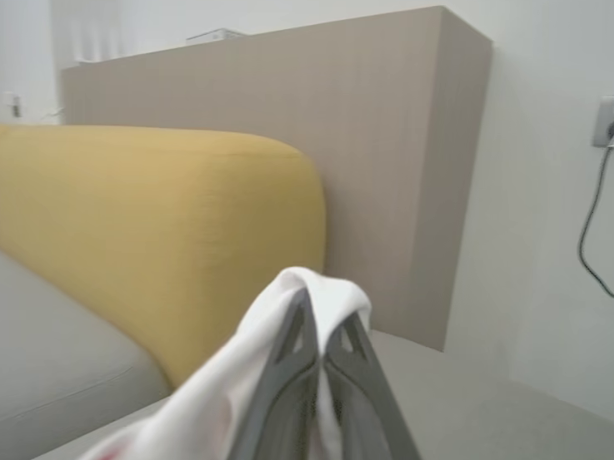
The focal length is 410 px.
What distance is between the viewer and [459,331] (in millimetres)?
915

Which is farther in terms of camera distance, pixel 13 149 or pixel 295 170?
pixel 13 149

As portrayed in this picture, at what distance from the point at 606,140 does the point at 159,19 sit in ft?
4.76

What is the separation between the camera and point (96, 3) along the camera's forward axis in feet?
5.36

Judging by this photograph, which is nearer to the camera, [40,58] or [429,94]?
[429,94]

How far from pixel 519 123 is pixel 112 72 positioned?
1.21m

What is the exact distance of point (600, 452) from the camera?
41.1cm

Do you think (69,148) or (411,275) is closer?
(411,275)

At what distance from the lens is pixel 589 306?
74.1 centimetres

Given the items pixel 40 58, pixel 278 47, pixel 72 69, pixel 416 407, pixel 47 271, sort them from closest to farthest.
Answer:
pixel 416 407 < pixel 278 47 < pixel 47 271 < pixel 72 69 < pixel 40 58

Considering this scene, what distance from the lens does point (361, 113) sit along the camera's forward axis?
765 millimetres

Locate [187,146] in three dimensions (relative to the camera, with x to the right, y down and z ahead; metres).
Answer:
(-0.191, -0.133, 0.675)

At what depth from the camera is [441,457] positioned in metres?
0.39

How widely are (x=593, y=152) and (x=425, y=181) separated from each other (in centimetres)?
31.1

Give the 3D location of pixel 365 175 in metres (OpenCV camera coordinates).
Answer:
(0.110, -0.102, 0.776)

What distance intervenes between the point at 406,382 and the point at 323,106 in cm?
54.3

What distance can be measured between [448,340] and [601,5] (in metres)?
0.71

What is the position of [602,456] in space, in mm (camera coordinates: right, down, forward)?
(322, 246, 404)

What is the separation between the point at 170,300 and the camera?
0.66m

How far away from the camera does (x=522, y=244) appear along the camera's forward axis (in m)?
0.81

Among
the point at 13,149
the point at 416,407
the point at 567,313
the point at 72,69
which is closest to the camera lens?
the point at 416,407

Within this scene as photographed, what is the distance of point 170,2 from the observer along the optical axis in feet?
4.79

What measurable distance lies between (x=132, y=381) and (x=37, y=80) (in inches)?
66.22
